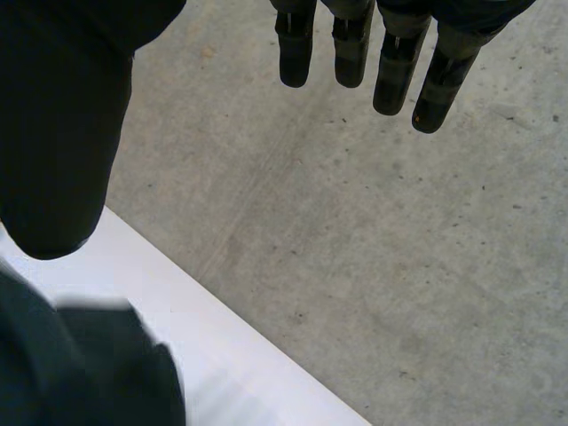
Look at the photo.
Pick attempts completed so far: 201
Estimate the distance from the camera to the spot at (232, 356). (in cm) Round it. 55 cm
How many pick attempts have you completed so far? 201 pick attempts
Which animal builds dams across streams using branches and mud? The beaver
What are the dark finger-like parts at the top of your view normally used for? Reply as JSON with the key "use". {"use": "gripping and holding objects"}
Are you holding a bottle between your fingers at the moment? No, no bottle is visible.
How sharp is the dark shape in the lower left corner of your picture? It looks blurry and out of focus.
How far is the point at (185, 18) located from the spot at (232, 356)? (in cm) Round it. 69 cm
